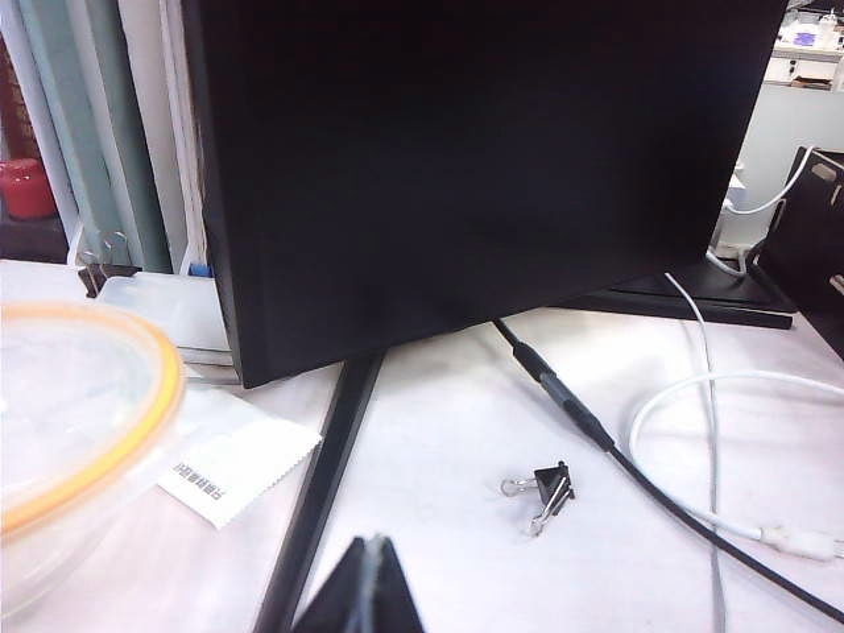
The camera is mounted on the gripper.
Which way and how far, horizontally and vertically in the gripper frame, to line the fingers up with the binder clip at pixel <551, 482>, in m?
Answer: It's 0.067 m right and 0.137 m down in the gripper's frame.
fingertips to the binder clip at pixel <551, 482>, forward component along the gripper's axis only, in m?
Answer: Looks like 0.158 m.
